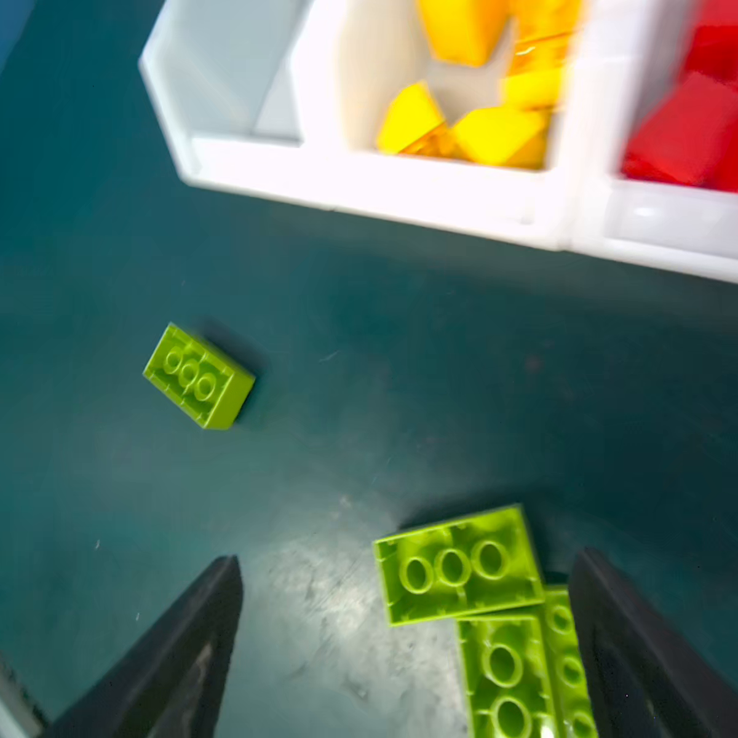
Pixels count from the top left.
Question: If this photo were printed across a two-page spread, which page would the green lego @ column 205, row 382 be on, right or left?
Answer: Left.

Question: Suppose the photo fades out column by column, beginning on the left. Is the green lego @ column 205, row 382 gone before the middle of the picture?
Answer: Yes.

